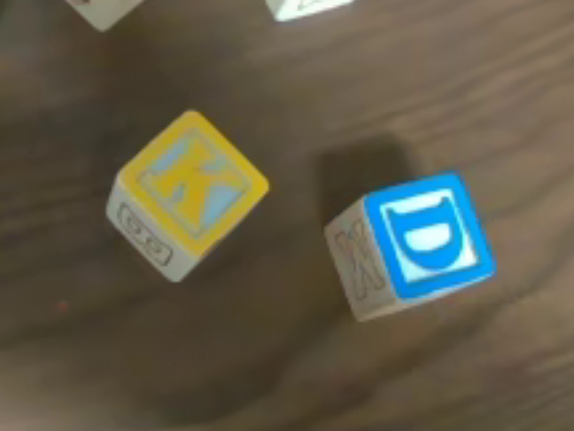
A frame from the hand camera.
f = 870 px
Tell me the distance from the camera to the surface at [35, 94]. I need it in mm. 251
Work out how far the surface at [229, 315] is from the surface at [35, 94]. I need it in mm. 87
What distance is the surface at [386, 240] from the camera at? I need it in mm. 237
Check whether the surface at [551, 27] lies at a greater depth than the surface at [171, 262]. Yes.
Where along the depth axis is the surface at [11, 155], counting from the camera? I need it in mm. 243
What distance is the surface at [235, 179] from the camera at? I need it in mm. 228
